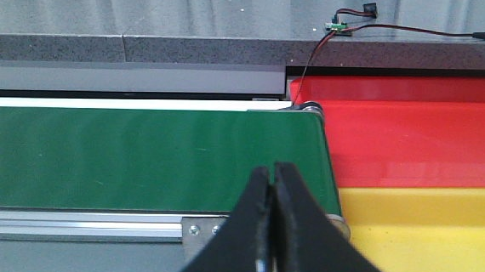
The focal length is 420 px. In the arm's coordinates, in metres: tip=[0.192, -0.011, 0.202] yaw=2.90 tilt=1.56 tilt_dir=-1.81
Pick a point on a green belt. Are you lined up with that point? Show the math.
Green belt: at (154, 157)
Spot straight below the gripper: below the picture
Gap right in the picture: about -0.099 m
Gap up in the picture: about 0.202 m
Picture right, in the arm's axes = (cos(yaw), sin(yaw)) = (cos(2.90), sin(2.90)) = (-0.971, 0.239)
Picture up, in the arm's axes = (-sin(yaw), cos(yaw)) = (-0.239, -0.971)
Move = gap right * picture right + gap up * picture up = -0.099 * (-0.971, 0.239) + 0.202 * (-0.239, -0.971) = (0.048, -0.220) m
New position = tip + move = (0.192, -0.011) + (0.048, -0.220) = (0.240, -0.231) m
Distance to move = sqrt(0.048^2 + (-0.220)^2) = 0.225 m
Lined up (within 0.02 m)? 0.225 >= 0.02, so no
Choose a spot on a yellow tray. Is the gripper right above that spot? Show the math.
Yellow tray: at (451, 241)
Spot straight below the gripper: below the picture
Gap right in the picture: about 0.147 m
Gap up in the picture: about 0.186 m
Picture right, in the arm's axes = (cos(yaw), sin(yaw)) = (cos(2.90), sin(2.90)) = (-0.971, 0.239)
Picture up, in the arm's axes = (-sin(yaw), cos(yaw)) = (-0.239, -0.971)
Move = gap right * picture right + gap up * picture up = 0.147 * (-0.971, 0.239) + 0.186 * (-0.239, -0.971) = (-0.187, -0.145) m
New position = tip + move = (0.192, -0.011) + (-0.187, -0.145) = (0.005, -0.156) m
Distance to move = sqrt((-0.187)^2 + (-0.145)^2) = 0.237 m
Lined up (within 0.02 m)? 0.237 >= 0.02, so no
